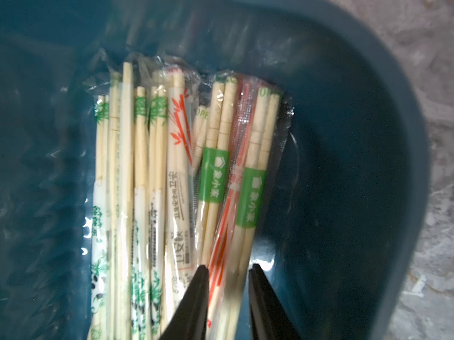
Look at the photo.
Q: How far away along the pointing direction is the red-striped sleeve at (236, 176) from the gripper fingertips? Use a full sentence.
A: Depth-wise, along the approach, the red-striped sleeve at (236, 176) lies in front of the fingers by 1.9cm.
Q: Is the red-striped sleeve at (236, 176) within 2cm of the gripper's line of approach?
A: no
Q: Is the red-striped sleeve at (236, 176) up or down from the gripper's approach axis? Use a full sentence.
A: In the gripper's frame, the vertical direction toward the red-striped sleeve at (236, 176) is up.
